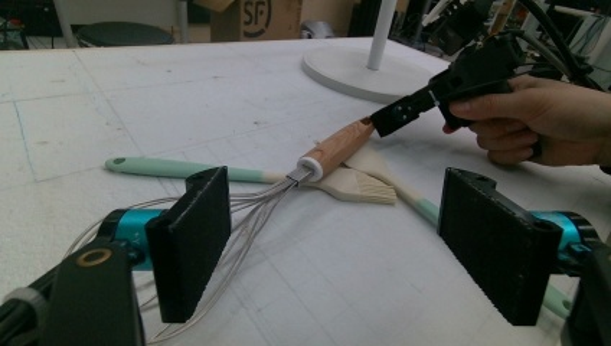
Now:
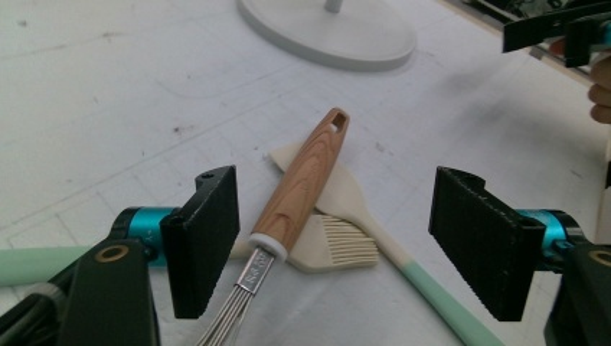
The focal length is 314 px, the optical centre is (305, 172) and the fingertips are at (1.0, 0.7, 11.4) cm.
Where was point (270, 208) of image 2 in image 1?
[313, 148]
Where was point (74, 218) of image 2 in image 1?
[192, 154]
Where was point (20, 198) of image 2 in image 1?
[163, 142]
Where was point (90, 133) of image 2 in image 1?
[203, 119]
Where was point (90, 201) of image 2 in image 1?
[201, 148]
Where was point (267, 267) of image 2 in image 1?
[306, 174]
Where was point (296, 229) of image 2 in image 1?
[329, 161]
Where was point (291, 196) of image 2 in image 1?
[326, 143]
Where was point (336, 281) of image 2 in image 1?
[363, 208]
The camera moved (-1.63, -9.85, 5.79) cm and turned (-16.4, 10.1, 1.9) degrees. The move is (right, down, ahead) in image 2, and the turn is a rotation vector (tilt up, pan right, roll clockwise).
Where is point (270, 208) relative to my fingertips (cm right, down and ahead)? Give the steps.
Match in image 1: (313, 148)
Lens distortion: small
Corrected for the turn = (313, 148) rotated by (16.4, -10.1, -1.9) degrees = (253, 52)
Shift in y = 52 - 208 = -156 px
Pixels from centre = 52 - 172 = -120 px
Depth = (focal length · move down - pixels from centre · move ahead) / shift = (314 · (-9.85) - (-120) · 5.79) / (-156) = (-3092.9 - (-694.8)) / (-156) = -2398.1 / (-156) = 15.4 cm
Right of the camera = (x - centre x) · depth / focal length = (270 - 305) · 15.4 / 314 = -1.7 cm
Down from the camera = (y - centre y) · depth / focal length = (208 - 172) · 15.4 / 314 = 1.8 cm
From the fingertips = (right, down, depth) - fingertips = (-1.7, 1.8, 15.4) - (1.0, 0.7, 11.4) = (-2.7, 1.1, 4.0) cm
Is that point where the fingertips would close? no
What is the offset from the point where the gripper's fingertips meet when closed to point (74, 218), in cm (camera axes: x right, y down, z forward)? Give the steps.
Match in image 1: (192, 154)
Lens distortion: small
Corrected for the turn = (192, 154) rotated by (16.4, -10.1, -1.9) degrees = (112, 59)
Shift in y = 59 - 218 = -159 px
Pixels from centre = 59 - 172 = -113 px
Depth = (focal length · move down - pixels from centre · move ahead) / shift = (314 · (-9.85) - (-113) · 5.79) / (-159) = (-3092.9 - (-654.27)) / (-159) = -2438.63 / (-159) = 15.3 cm
Right of the camera ≈ -11.4 cm
Down from the camera ≈ 2.3 cm
From the fingertips = (right, down, depth) - fingertips = (-11.4, 2.3, 15.3) - (1.0, 0.7, 11.4) = (-12.4, 1.6, 3.9) cm
Is that point where the fingertips would close? no
